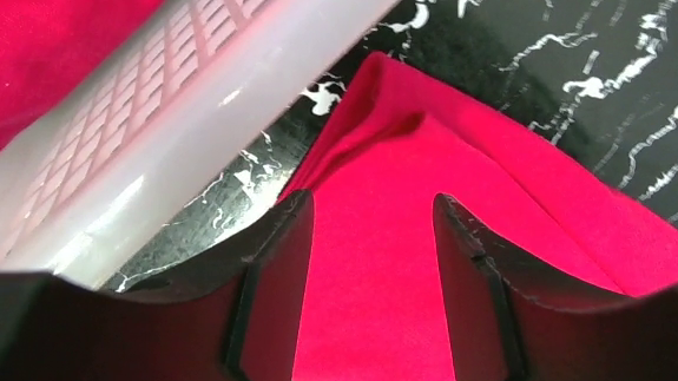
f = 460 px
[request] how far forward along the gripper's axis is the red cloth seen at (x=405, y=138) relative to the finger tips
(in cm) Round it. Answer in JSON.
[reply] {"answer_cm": 5}
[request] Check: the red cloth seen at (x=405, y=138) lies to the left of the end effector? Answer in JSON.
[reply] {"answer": false}
